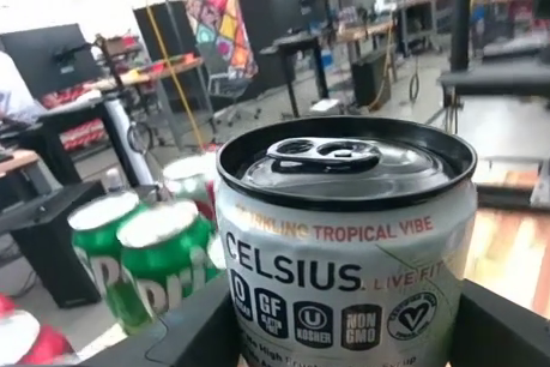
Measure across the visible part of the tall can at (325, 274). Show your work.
True size ≈ 4.7 cm
Edge pixels: (228, 274), (461, 274)
Apparent size = 461 − 228 = 233 px
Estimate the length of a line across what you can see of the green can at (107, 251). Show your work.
True size ≈ 9.6 cm
Edge pixels: (104, 197), (112, 313)
Apparent size = √((112 − 104)² + (313 − 197)²) = 116 px
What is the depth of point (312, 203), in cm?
6.3
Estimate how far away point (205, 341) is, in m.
0.07
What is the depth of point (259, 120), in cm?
460.1
